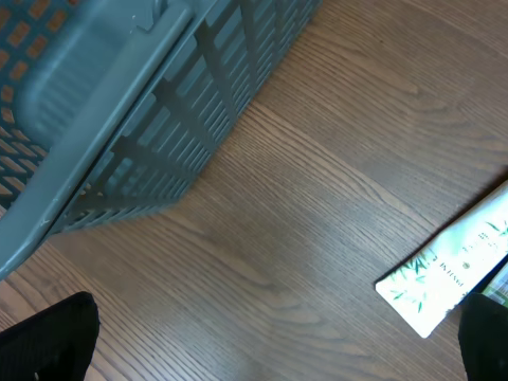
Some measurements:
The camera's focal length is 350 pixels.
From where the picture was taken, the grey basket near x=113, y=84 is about 0.13 m away.
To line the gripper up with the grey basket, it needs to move 0.06 m left.
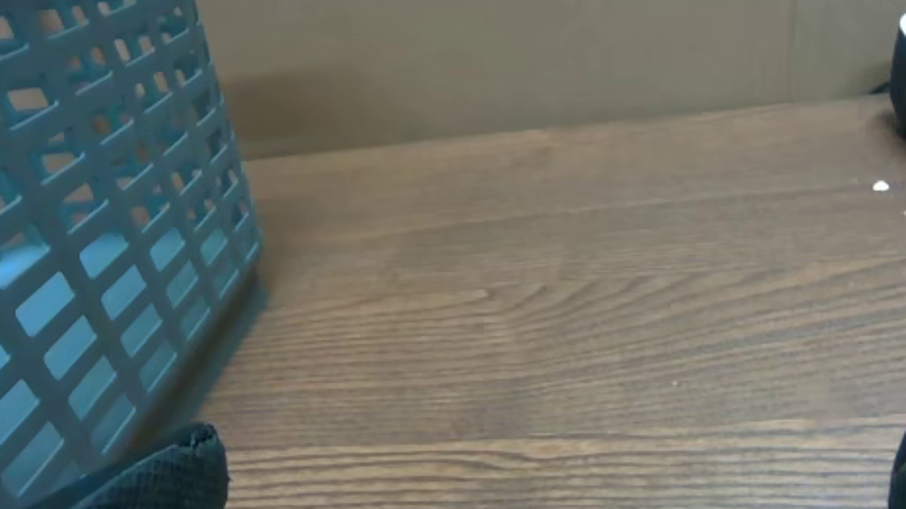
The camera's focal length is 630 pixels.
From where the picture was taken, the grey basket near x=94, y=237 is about 0.27 m away.
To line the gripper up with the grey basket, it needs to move 0.19 m left.
